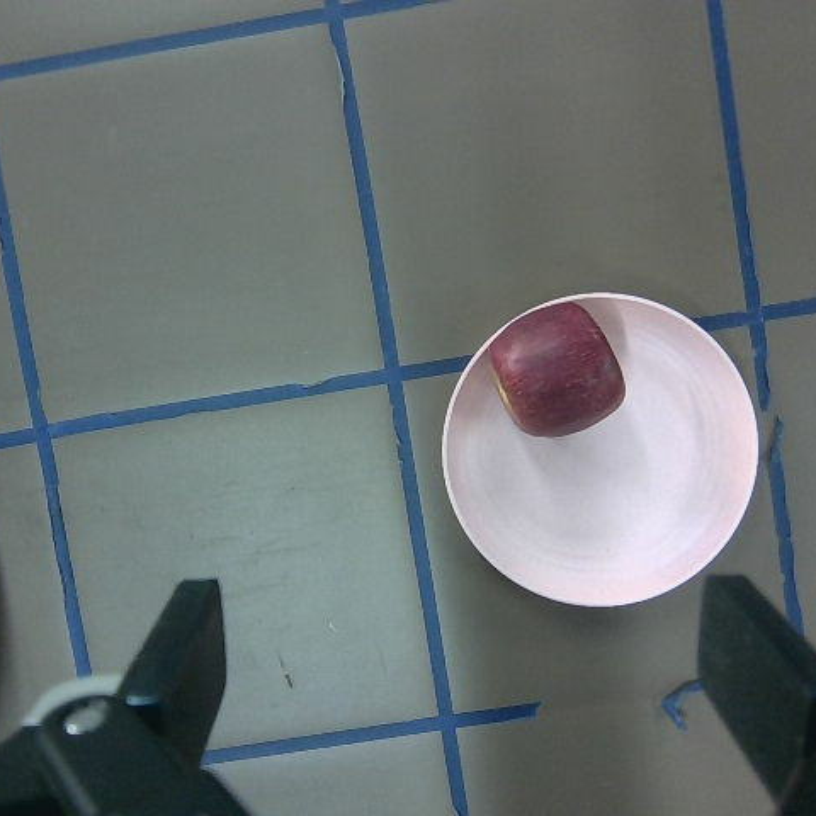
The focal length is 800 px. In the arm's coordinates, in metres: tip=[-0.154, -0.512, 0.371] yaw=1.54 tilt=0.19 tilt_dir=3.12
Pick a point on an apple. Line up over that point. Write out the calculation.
Apple: at (553, 361)
Going straight down, the gripper lands at: (435, 452)
Gap right in the image ≈ 0.064 m
Gap up in the image ≈ 0.057 m
Image right, in the arm's axes = (cos(yaw), sin(yaw)) = (cos(1.54), sin(1.54)) = (0.031, 1.000)
Image up, in the arm's axes = (-sin(yaw), cos(yaw)) = (-1.000, 0.031)
Move = gap right · image right + gap up · image up = 0.064 · (0.031, 1.000) + 0.057 · (-1.000, 0.031) = (-0.055, 0.066) m
New position = tip + move = (-0.154, -0.512) + (-0.055, 0.066) = (-0.209, -0.446) m
Length of the move = √((-0.055)² + 0.066²) = 0.086 m
Lined up before the move (within 0.02 m)? 0.086 ≥ 0.02, so no
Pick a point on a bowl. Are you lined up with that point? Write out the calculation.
Bowl: at (606, 514)
Going straight down, the gripper lands at: (435, 452)
Gap right in the image ≈ 0.110 m
Gap up in the image ≈ -0.042 m
Image right, in the arm's axes = (cos(yaw), sin(yaw)) = (cos(1.54), sin(1.54)) = (0.031, 1.000)
Image up, in the arm's axes = (-sin(yaw), cos(yaw)) = (-1.000, 0.031)
Move = gap right · image right + gap up · image up = 0.110 · (0.031, 1.000) + (-0.042) · (-1.000, 0.031) = (0.045, 0.109) m
New position = tip + move = (-0.154, -0.512) + (0.045, 0.109) = (-0.109, -0.403) m
Length of the move = √(0.045² + 0.109²) = 0.118 m
Lined up (within 0.02 m)? 0.118 ≥ 0.02, so no
